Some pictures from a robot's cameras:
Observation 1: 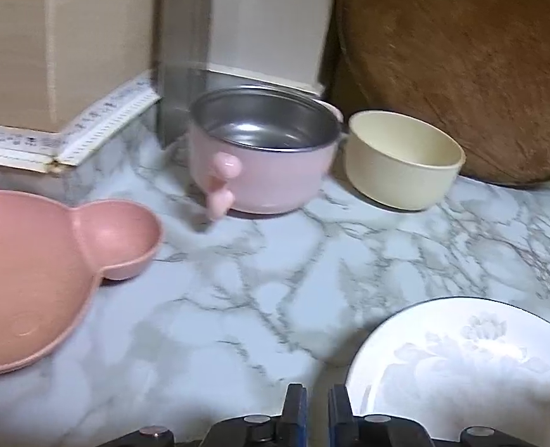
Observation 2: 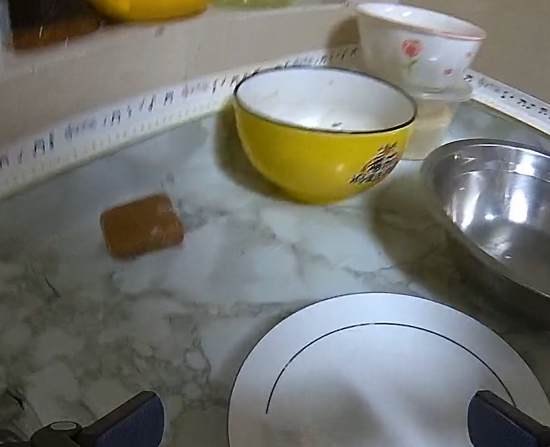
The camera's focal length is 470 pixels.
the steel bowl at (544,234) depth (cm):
32.4
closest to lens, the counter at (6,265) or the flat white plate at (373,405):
flat white plate
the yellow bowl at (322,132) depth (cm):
27.8
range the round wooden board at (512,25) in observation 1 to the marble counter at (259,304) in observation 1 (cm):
36.3
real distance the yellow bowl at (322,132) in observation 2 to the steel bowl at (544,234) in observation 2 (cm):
19.3
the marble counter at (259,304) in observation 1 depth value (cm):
31.1
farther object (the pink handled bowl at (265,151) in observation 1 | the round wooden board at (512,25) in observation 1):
round wooden board
